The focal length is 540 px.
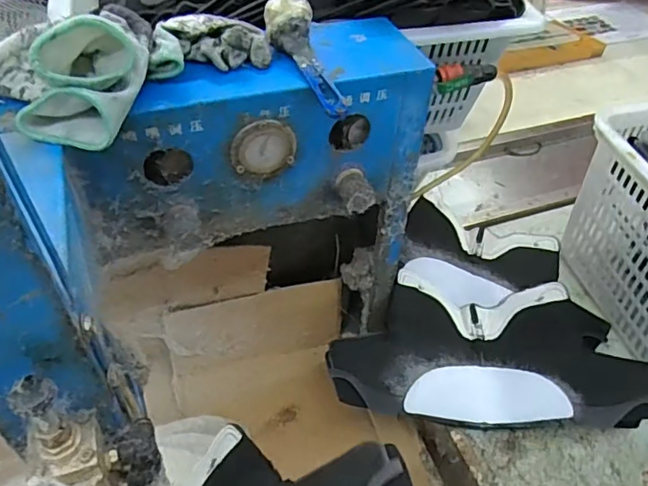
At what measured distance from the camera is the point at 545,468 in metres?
0.607

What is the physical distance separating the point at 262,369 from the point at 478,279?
0.332 metres

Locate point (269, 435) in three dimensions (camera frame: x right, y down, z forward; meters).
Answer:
(-0.070, 0.247, 0.686)

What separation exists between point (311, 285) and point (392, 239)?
16.0 cm

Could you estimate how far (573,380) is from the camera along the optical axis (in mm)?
617

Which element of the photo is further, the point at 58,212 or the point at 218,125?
the point at 218,125

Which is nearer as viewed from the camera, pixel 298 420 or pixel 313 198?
pixel 313 198

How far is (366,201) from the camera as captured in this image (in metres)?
0.505

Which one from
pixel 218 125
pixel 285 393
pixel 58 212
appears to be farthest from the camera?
pixel 285 393

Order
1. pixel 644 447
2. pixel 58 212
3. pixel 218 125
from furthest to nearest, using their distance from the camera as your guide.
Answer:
1. pixel 644 447
2. pixel 218 125
3. pixel 58 212

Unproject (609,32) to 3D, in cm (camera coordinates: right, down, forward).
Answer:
(73.5, -54.1, 136.5)

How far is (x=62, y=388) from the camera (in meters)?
0.291

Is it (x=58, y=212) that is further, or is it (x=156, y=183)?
(x=156, y=183)

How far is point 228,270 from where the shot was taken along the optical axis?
25.29 inches

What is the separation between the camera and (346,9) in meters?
0.550

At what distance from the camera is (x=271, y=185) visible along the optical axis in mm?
502

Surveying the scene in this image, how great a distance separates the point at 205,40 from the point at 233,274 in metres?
0.287

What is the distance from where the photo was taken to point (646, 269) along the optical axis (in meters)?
0.645

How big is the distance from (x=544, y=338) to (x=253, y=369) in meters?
0.393

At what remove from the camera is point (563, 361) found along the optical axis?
2.100 feet

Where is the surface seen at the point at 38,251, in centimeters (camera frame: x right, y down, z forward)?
(-12.1, 0.4, 23.1)

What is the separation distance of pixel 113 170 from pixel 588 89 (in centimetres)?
103.7

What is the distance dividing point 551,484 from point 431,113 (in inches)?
18.92
